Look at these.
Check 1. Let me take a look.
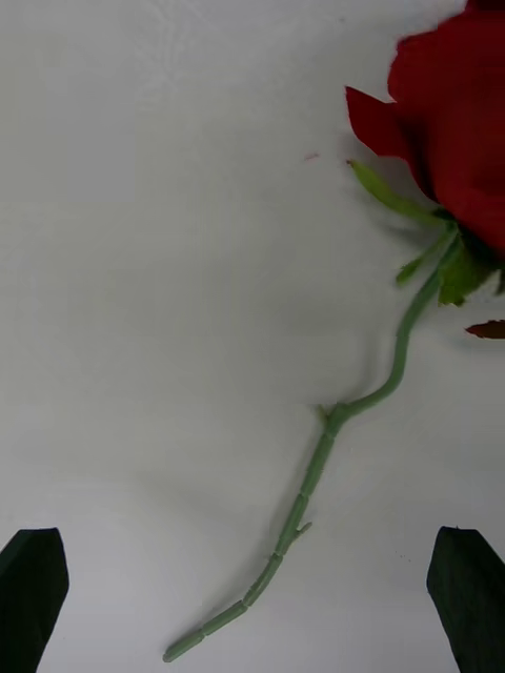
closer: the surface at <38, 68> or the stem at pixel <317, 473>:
surface at <38, 68>
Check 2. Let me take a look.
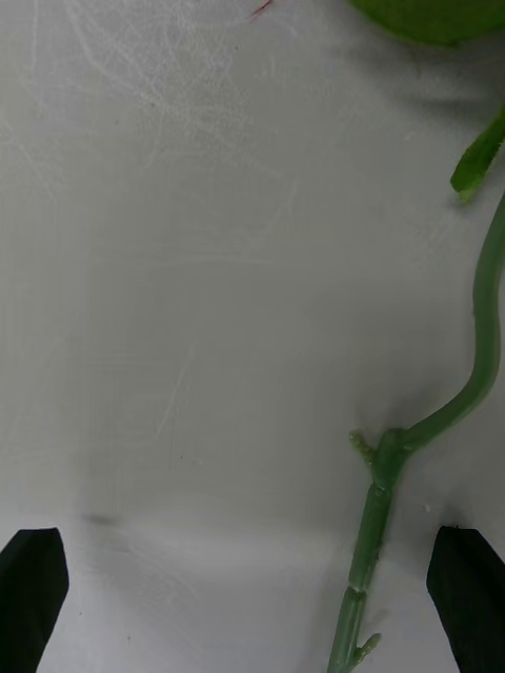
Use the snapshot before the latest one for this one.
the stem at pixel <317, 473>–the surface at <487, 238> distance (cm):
11.4
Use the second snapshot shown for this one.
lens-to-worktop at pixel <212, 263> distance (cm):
9.1
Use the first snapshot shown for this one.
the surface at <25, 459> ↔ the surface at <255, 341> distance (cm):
11.2
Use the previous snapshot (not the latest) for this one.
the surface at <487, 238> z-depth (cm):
10.5
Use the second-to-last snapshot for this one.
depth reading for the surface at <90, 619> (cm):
20.8
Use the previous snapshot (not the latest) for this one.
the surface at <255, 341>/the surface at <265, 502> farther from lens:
surface at <265, 502>
